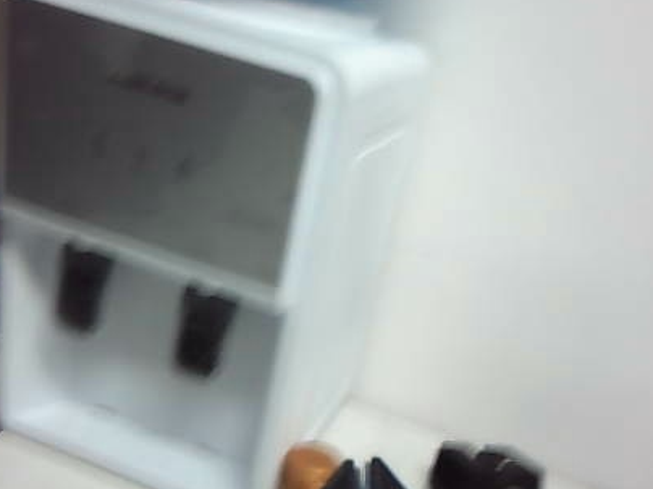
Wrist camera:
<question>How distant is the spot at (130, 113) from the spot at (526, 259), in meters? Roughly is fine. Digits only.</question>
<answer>0.39</answer>
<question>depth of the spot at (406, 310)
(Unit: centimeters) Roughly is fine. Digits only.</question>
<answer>75</answer>
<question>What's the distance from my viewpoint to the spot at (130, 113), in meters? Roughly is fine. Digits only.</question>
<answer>0.50</answer>
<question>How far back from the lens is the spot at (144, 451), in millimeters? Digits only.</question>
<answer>633</answer>
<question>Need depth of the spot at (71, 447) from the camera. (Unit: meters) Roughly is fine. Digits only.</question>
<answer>0.63</answer>
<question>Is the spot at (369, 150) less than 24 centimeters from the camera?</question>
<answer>Nope.</answer>
